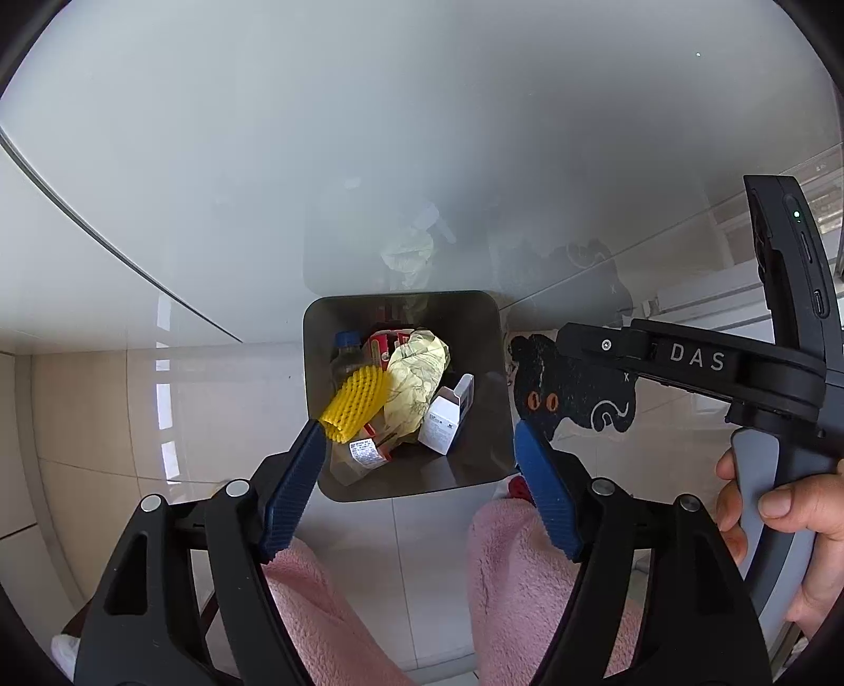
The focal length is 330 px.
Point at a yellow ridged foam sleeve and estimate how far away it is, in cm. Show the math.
Pixel: (362, 396)
Edge pixels: (340, 389), (371, 418)
Span in pixels = sqrt((371 - 340)^2 + (418 - 389)^2) = 42 px
Physical span: about 4.2 cm
Depth = focal length * physical span / span in pixels = 330 * 4.2 / 42 = 33.0 cm
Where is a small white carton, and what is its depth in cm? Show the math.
Pixel: (449, 406)
Edge pixels: (431, 402), (463, 417)
Span in pixels = sqrt((463 - 431)^2 + (417 - 402)^2) = 35 px
Physical span: about 4.1 cm
Depth = focal length * physical span / span in pixels = 330 * 4.1 / 35 = 38.7 cm
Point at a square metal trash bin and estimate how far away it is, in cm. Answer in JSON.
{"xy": [464, 317], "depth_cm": 37.3}
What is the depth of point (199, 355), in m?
0.554
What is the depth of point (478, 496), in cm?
67.9
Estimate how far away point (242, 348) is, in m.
0.584
